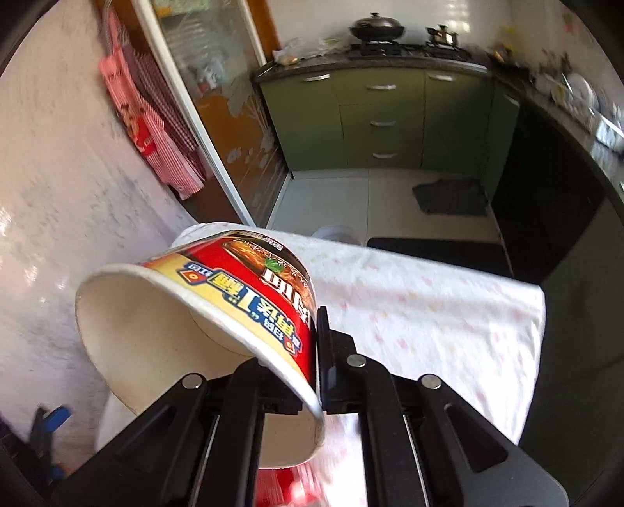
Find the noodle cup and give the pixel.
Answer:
(203, 323)

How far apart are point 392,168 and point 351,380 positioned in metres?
1.49

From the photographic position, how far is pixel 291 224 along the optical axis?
1.35 meters

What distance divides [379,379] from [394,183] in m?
1.48

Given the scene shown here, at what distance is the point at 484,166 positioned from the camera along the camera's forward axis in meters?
1.06

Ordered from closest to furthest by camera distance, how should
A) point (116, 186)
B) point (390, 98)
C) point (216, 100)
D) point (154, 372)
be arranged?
point (154, 372) → point (116, 186) → point (216, 100) → point (390, 98)

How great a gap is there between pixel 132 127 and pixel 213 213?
653 millimetres

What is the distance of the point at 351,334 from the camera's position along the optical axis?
10.68 inches

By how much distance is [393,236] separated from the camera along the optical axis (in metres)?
1.16

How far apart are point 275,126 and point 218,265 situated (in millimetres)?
1429

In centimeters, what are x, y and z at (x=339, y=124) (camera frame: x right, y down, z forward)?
(16.7, -72.7, 119.1)

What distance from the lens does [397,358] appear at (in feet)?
0.79

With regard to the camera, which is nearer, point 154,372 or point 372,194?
point 154,372

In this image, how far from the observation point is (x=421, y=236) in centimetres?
112.6

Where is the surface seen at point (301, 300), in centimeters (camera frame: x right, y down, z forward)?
(-0.4, 2.0, 10.3)

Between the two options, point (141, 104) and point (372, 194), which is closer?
point (141, 104)

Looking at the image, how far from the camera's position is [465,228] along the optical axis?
1091 mm

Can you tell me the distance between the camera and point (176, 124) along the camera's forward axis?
715mm
